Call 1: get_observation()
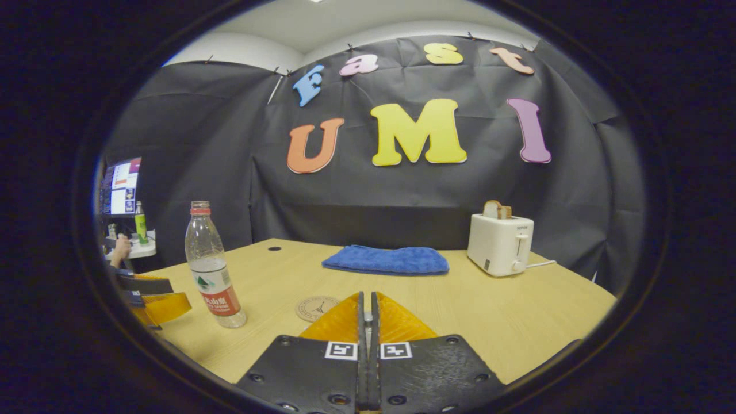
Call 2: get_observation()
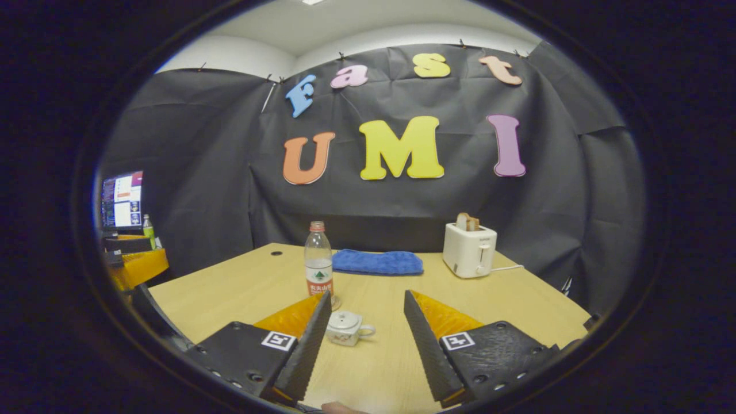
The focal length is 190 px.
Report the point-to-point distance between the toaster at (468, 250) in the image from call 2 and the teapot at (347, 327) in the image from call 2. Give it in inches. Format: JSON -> {"result_in": 16.3}
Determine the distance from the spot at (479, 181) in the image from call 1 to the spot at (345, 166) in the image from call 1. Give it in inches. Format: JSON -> {"result_in": 21.1}
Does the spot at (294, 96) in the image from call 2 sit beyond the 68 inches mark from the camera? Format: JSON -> {"result": false}
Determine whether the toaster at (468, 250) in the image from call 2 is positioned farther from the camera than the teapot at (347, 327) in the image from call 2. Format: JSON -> {"result": true}
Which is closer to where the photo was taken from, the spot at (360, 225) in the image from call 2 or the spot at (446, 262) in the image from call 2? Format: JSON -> {"result": "spot at (446, 262) in the image from call 2"}
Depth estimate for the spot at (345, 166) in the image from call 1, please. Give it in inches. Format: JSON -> {"result_in": 29.5}
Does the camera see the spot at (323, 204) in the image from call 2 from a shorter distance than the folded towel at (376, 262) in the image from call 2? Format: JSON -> {"result": false}
